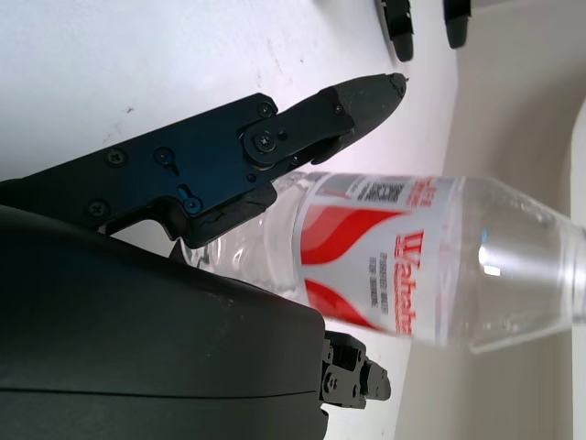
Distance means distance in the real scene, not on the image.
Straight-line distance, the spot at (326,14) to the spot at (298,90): 0.074 m.
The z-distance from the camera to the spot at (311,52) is 0.261 m.
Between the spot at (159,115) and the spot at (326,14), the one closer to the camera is the spot at (159,115).
